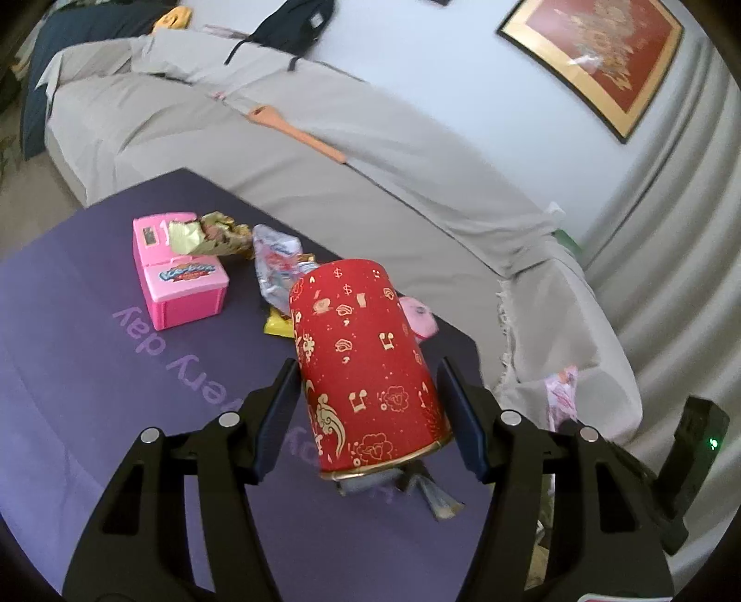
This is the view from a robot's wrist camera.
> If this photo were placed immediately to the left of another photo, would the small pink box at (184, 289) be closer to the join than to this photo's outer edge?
no
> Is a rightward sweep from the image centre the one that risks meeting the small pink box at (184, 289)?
no
